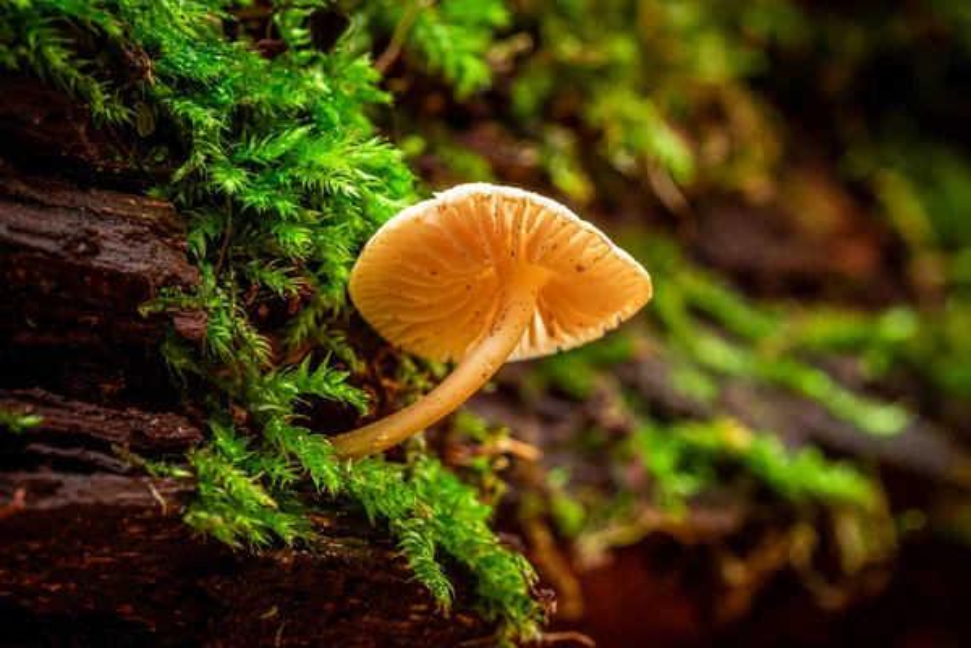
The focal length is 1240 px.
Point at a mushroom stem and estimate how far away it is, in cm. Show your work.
Pixel: (460, 376)
Endpoints: (345, 457), (544, 282)
Apparent size = sqrt((544 - 345)^2 + (457 - 282)^2) = 265 px
True size: about 1.7 cm
Distance from the camera = focal length * true size / apparent size = 1240 * 1.7 / 265 = 8.0 cm
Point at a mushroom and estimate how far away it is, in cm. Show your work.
Pixel: (486, 294)
Endpoints: (330, 439), (606, 238)
Apparent size = sqrt((606 - 330)^2 + (439 - 238)^2) = 341 px
True size: about 2.2 cm
Distance from the camera = focal length * true size / apparent size = 1240 * 2.2 / 341 = 8.0 cm
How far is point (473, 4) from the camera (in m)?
0.10
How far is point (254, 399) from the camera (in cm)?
7.4
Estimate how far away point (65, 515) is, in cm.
6.5
